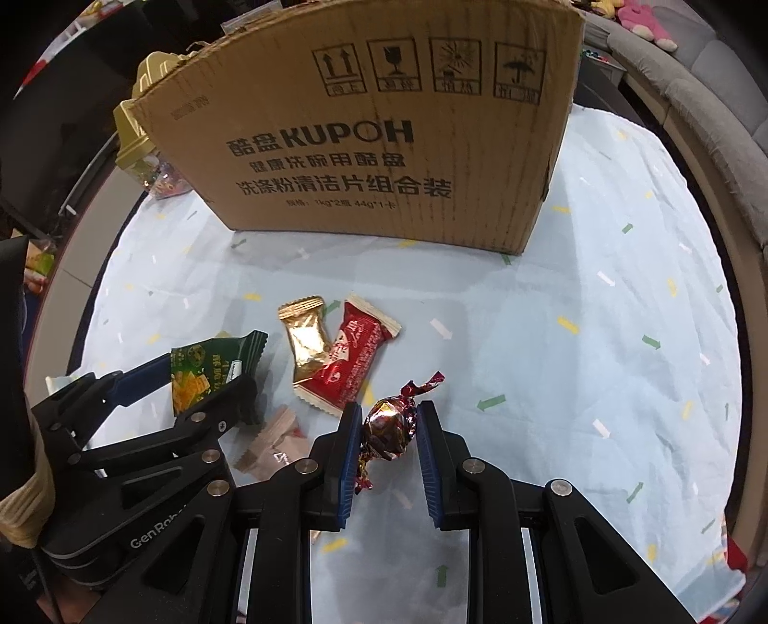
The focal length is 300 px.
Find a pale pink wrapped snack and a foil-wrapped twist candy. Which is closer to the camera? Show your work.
Pale pink wrapped snack: at (276, 444), depth ≈ 13.3 cm
Foil-wrapped twist candy: at (390, 427), depth ≈ 10.7 cm
Compare the depths: 10.7 < 13.3
Answer: foil-wrapped twist candy
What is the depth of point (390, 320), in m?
0.165
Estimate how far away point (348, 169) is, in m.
0.133
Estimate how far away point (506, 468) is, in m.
0.133
